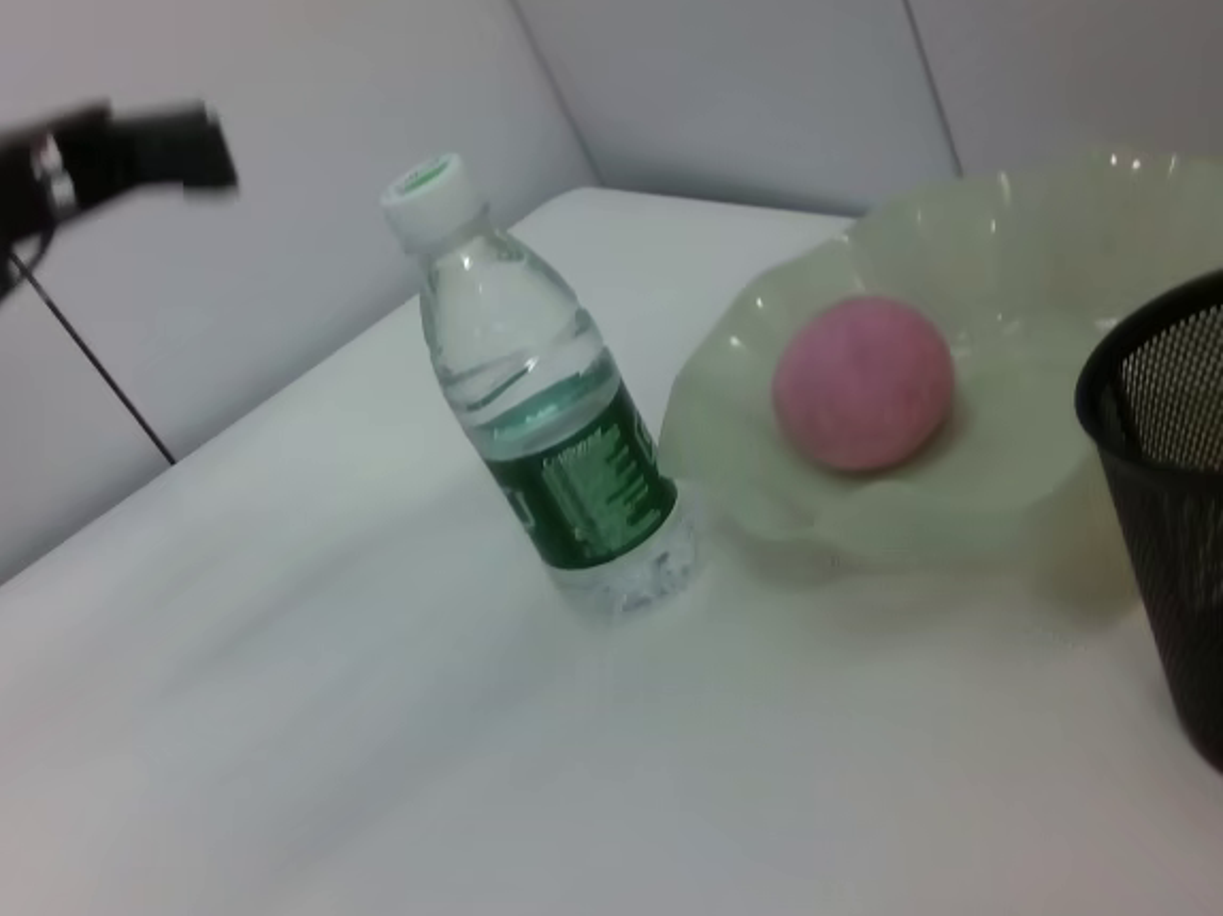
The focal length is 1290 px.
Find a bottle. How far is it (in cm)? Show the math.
Location: (529, 375)
Edge pixels: (422, 167), (644, 606)
Size in the image = √((644 - 422)² + (606 - 167)²) = 492 px
True size ≈ 18.1 cm
Distance = focal length · true size / size in the image = 1290 · 18.1 / 492 = 47.5 cm
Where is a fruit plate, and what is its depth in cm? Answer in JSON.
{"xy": [1025, 263], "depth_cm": 51.2}
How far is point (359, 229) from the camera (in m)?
0.874
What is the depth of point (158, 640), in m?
0.659
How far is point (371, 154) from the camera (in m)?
0.863
